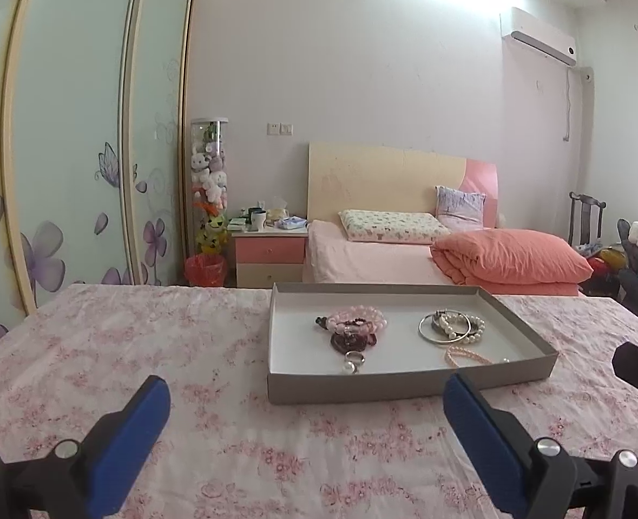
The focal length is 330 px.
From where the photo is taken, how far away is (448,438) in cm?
23.4

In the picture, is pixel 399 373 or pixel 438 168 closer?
pixel 399 373

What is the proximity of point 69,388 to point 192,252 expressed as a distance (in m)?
2.186

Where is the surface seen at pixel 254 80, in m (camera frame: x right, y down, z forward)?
(-0.427, -1.233, 2.021)

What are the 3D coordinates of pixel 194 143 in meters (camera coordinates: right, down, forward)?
(-0.790, -0.757, 1.949)

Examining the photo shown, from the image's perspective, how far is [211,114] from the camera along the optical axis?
2.060 meters

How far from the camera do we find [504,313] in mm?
415

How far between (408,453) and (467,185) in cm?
242.1

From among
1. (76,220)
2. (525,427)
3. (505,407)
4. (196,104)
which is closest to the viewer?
(525,427)

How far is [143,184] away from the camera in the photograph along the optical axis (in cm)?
151.3

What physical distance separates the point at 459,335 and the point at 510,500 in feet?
1.176

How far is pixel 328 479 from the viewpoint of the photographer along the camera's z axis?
197 mm

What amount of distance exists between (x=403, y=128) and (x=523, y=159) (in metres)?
1.125

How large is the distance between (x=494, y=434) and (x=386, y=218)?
80.37 inches

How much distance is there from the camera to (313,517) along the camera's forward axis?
0.166 m

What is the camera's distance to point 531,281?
46.66 inches

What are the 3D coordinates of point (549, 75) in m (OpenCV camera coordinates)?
(2.085, -1.719, 2.122)

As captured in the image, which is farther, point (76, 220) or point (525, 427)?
point (76, 220)

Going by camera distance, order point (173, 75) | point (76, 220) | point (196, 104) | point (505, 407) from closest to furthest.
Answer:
1. point (505, 407)
2. point (76, 220)
3. point (173, 75)
4. point (196, 104)

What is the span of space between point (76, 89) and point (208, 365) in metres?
1.183

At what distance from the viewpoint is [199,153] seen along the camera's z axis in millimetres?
1942

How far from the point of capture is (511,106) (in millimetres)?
2204
